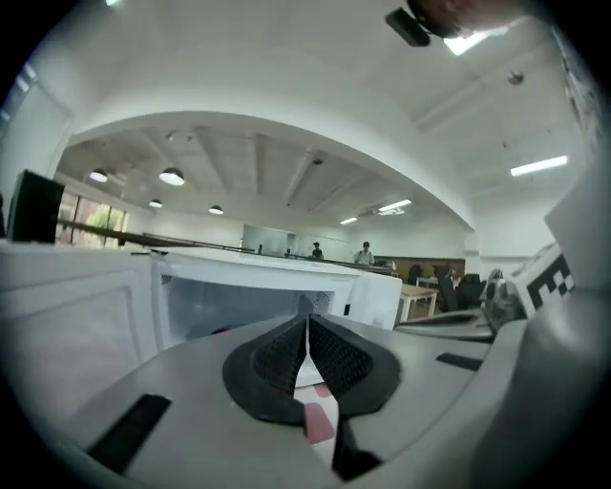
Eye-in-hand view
### In terms of distance from the camera, does pixel x=332, y=177 exceed pixel x=198, y=182?
No

### Check which of pixel x=286, y=245 and pixel x=347, y=329 is farther from the camera.
Pixel x=286, y=245

### Depth to pixel x=328, y=225, please.
6.90m

